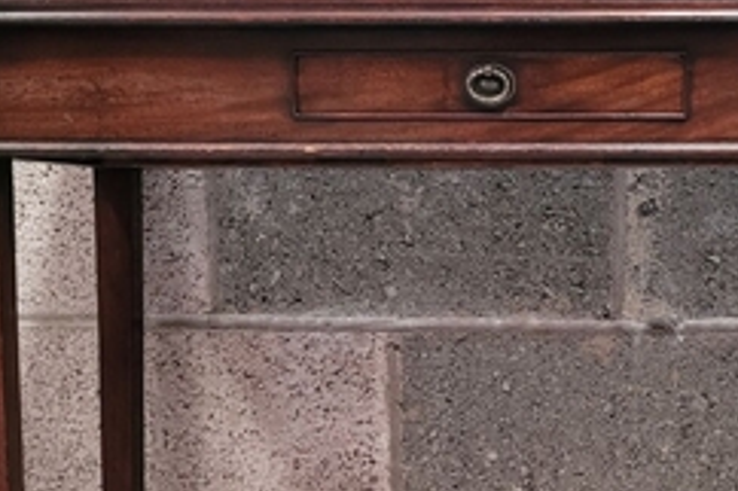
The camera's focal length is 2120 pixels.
the drawer front near <492, 86> longest dimension = 0.30 m
